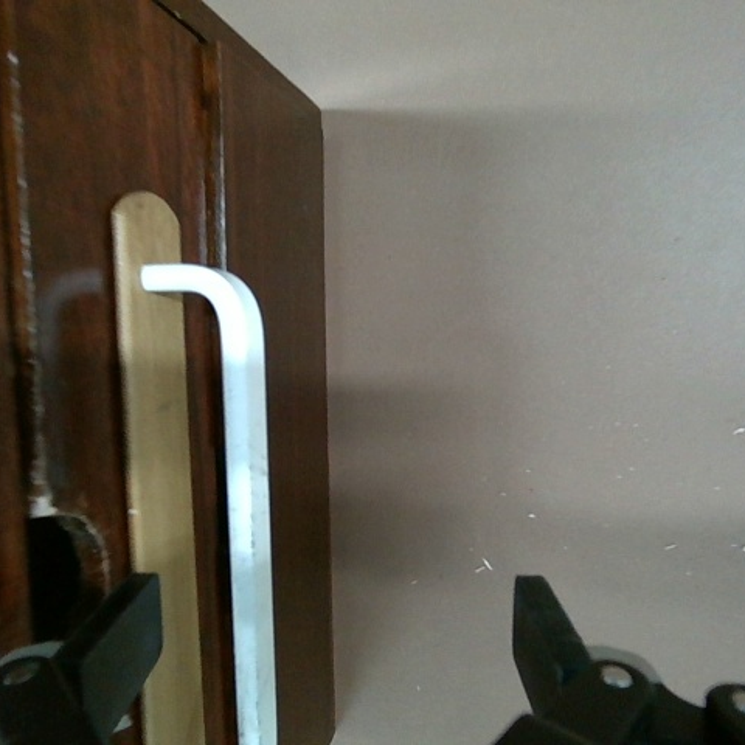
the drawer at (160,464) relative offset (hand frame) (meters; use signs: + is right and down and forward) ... [-0.052, -0.036, 0.014]
